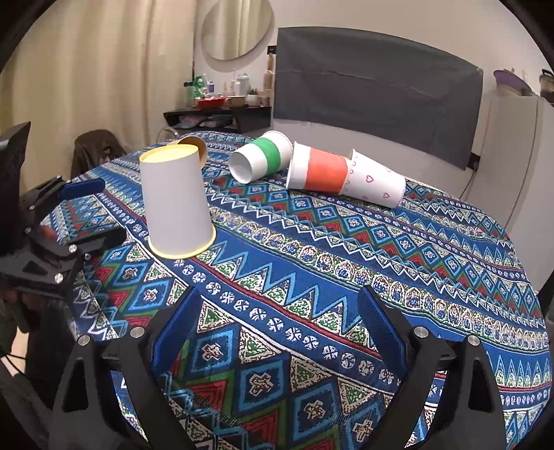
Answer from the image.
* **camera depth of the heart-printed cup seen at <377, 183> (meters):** 0.26
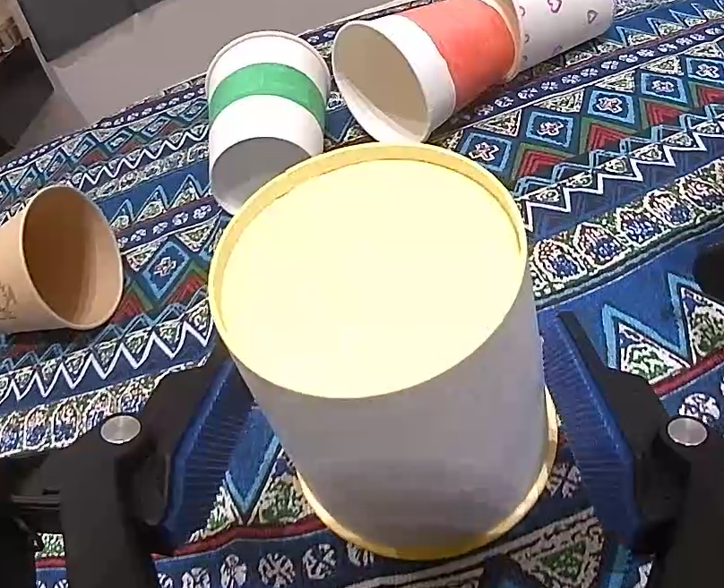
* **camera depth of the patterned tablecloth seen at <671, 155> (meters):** 0.21
